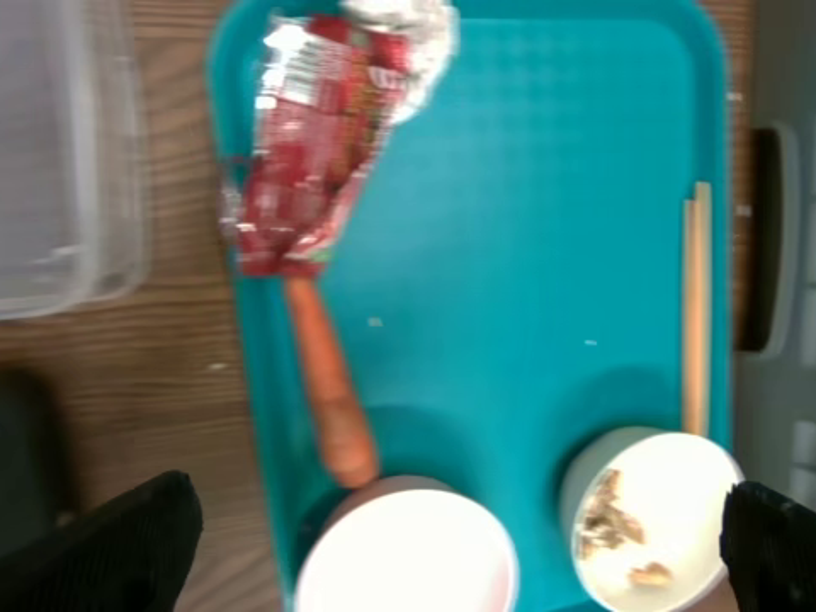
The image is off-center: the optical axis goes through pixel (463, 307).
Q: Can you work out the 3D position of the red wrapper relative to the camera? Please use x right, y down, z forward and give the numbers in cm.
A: (-6.3, -11.3, 27.0)
